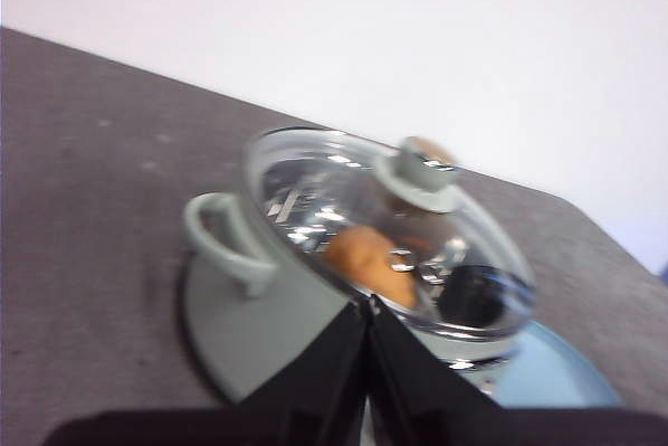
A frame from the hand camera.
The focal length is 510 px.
the brown-tan potato located at x=369, y=259 observed depth:
15.4 in
the steamer located at x=251, y=310 horizontal side vs hand:
left
the steamer located at x=251, y=310 depth:
11.8 in
